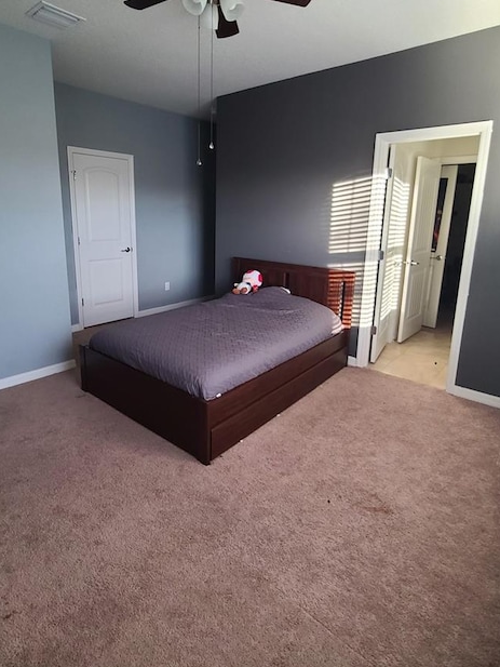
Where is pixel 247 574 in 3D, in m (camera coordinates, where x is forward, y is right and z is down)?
(1.64, -0.02, 0.95)

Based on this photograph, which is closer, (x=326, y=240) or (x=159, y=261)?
(x=326, y=240)

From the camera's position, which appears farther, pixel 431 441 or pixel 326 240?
pixel 326 240

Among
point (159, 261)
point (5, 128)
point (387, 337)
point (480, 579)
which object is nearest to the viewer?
point (480, 579)

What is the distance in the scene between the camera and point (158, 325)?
279 centimetres

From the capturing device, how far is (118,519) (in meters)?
1.86

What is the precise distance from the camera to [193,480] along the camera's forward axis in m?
2.12

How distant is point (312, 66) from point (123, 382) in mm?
3095

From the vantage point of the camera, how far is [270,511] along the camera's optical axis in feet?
6.42

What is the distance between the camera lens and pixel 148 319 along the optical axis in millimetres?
2939

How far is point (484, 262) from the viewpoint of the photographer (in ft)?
9.17

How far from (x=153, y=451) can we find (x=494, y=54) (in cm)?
344

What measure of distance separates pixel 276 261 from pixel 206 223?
2.01 meters

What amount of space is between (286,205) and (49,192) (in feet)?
7.27

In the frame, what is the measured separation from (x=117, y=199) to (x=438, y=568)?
171 inches

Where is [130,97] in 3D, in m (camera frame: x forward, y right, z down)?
(3.95, -1.39, -2.74)

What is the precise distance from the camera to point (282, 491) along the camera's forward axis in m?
2.09

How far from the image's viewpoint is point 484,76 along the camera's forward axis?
8.18ft

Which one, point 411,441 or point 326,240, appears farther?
point 326,240

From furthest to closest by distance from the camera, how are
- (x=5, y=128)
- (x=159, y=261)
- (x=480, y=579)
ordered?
(x=159, y=261) > (x=5, y=128) > (x=480, y=579)

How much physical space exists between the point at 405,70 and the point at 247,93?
5.35 ft

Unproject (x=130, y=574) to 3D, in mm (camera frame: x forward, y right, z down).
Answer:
(1610, -488, 947)

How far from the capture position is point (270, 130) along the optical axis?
3645 mm
